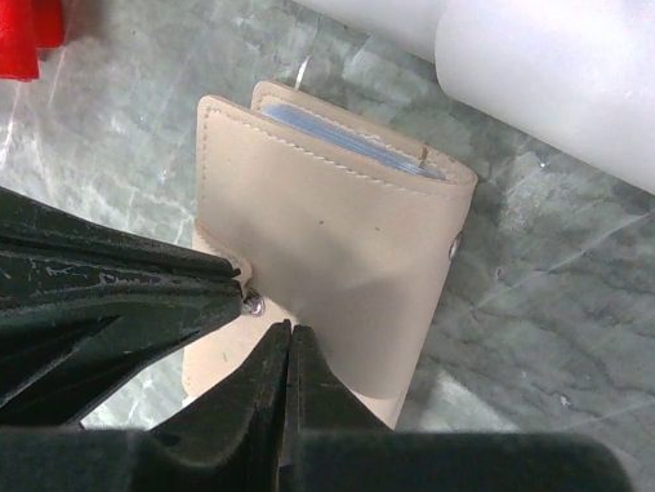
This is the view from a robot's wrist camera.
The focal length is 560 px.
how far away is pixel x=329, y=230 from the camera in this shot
Looks like 0.137 meters.
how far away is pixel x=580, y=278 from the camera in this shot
Its depth is about 0.121 meters.
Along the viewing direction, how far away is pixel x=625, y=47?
It's 0.077 meters away.
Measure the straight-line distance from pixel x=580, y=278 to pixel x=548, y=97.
Close to 0.050 meters.
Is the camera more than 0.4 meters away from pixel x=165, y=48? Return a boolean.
False
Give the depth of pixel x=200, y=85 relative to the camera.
Estimated at 0.189 meters.
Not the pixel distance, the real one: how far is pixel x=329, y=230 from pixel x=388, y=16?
About 0.052 meters apart.
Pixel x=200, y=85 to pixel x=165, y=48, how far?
Close to 0.022 meters.
